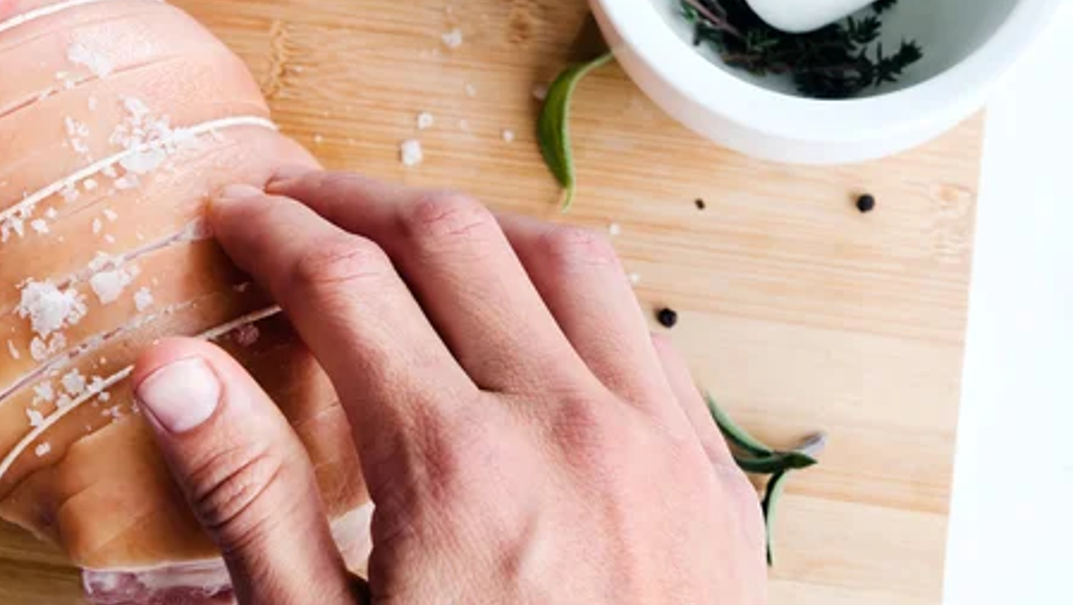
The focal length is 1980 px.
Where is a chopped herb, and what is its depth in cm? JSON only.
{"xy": [765, 465], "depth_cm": 52.2}
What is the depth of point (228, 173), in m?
0.46
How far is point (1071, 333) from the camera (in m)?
0.58
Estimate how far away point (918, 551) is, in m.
0.53
